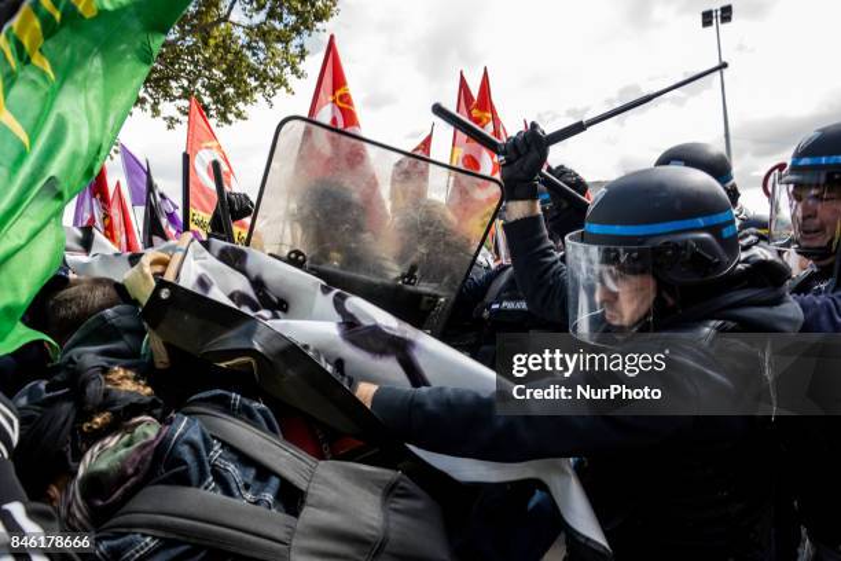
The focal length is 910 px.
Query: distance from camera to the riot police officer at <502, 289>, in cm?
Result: 264.9 cm.
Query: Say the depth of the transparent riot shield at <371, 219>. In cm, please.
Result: 172.8 cm.
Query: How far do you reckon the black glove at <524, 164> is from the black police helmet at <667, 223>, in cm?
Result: 52.1 cm.
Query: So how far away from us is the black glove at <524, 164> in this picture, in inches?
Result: 80.6 in.
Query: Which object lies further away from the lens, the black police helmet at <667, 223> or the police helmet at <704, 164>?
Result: The police helmet.
